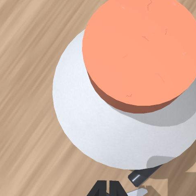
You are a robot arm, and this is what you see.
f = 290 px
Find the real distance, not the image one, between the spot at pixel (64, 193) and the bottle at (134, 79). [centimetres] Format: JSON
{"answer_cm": 16.2}

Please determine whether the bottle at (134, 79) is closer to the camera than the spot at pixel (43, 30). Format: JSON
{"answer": true}

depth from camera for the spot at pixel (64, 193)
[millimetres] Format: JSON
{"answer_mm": 211}

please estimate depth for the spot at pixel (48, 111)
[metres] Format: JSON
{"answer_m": 0.223}

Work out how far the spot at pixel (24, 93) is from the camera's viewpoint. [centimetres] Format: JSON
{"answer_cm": 22.7}

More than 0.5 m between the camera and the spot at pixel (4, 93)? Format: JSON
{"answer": false}

